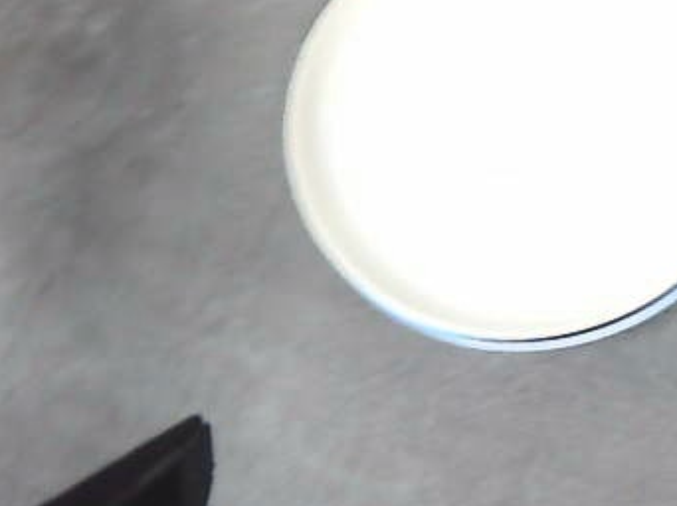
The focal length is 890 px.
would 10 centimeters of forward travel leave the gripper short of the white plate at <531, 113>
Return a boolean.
true
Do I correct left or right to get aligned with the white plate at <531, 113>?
Looks like right.
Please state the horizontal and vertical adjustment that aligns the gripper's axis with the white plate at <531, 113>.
Move 2.7 centimeters to the right and 2.6 centimeters down.
